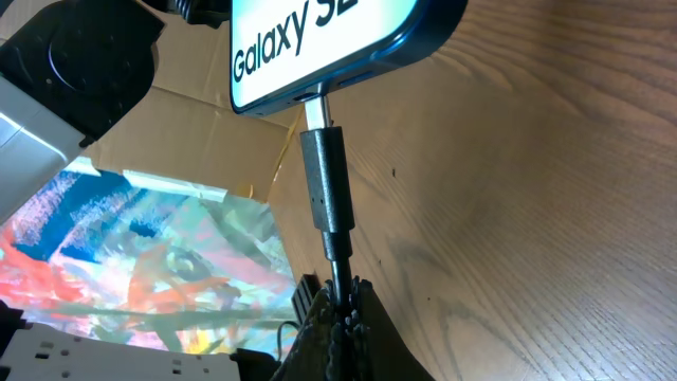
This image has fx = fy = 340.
which of the spot at (313, 22) and the colourful sheet at (159, 254) does the camera see from farther away
Answer in a sentence.
Between the colourful sheet at (159, 254) and the spot at (313, 22), the one that lies farther from the camera is the colourful sheet at (159, 254).
Would the spot at (176, 338) be farther from the viewpoint than the spot at (672, 144)? (Y/N)
Y
Work out how far the spot at (196, 72) is from the camera's viewpoint. Answer in a sentence.
The z-distance from the camera to the spot at (196, 72) is 72.6 cm.
Give me the range from the camera to the spot at (460, 260). Tell me briefly.
The camera depth at the spot at (460, 260) is 34.5 cm.
what is distance of the spot at (49, 262) to the camera
Tell me briefly.
The spot at (49, 262) sits 84.4 cm from the camera.
Give me the range from the camera to the spot at (361, 181). Tell me briefly.
The spot at (361, 181) is at a depth of 53.8 cm.
Please compute the straight-line distance between the spot at (361, 181) and the colourful sheet at (159, 254). Answer in a sentence.
The spot at (361, 181) and the colourful sheet at (159, 254) sit about 68.2 cm from each other.
